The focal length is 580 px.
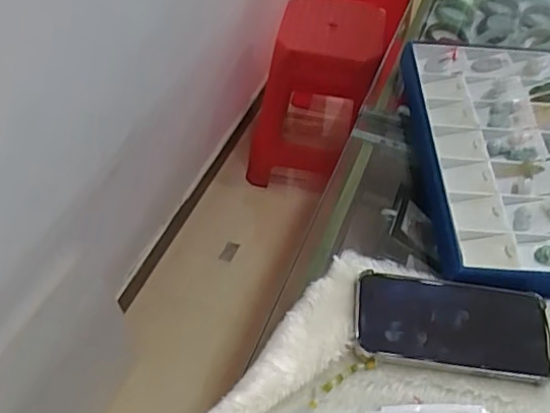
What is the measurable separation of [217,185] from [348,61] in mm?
544

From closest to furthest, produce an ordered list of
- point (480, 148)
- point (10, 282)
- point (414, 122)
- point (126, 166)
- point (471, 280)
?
1. point (471, 280)
2. point (480, 148)
3. point (414, 122)
4. point (10, 282)
5. point (126, 166)

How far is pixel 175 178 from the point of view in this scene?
1.61m

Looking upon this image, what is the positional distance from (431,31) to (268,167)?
2.908 feet

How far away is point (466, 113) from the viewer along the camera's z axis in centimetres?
66.6

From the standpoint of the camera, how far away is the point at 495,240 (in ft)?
1.78

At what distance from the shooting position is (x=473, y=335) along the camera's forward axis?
480 millimetres

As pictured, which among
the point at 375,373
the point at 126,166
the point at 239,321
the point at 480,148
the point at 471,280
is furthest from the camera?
the point at 239,321

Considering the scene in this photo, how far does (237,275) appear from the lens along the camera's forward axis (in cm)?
187.2

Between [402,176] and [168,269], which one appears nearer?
[402,176]

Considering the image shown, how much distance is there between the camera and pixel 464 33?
0.98 m

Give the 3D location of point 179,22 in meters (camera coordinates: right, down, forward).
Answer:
(-0.195, -0.372, 1.183)

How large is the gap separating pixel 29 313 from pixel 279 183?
0.93 meters

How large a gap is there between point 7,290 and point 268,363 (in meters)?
0.74

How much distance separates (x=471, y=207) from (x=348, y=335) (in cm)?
19.6

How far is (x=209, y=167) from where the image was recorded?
5.835ft

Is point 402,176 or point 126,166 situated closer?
point 402,176

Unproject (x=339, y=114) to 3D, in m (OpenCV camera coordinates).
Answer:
(0.226, -0.325, 2.071)

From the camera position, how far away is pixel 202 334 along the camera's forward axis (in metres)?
1.85

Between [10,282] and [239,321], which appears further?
[239,321]

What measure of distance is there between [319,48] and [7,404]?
1.14m

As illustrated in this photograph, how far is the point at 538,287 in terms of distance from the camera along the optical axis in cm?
51.3

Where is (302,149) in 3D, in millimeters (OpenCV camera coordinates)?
(83, -175, 1785)
